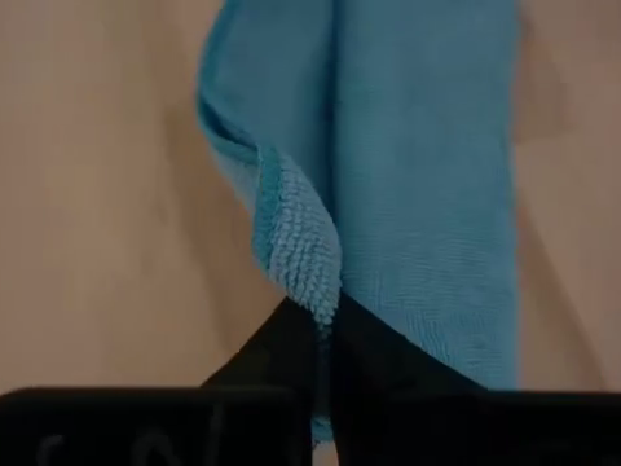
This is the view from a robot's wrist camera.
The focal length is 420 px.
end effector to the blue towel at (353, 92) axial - 7.9 cm
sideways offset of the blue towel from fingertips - right: 1.7 cm
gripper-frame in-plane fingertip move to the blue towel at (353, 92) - right: 1.7 cm, up: 5.3 cm
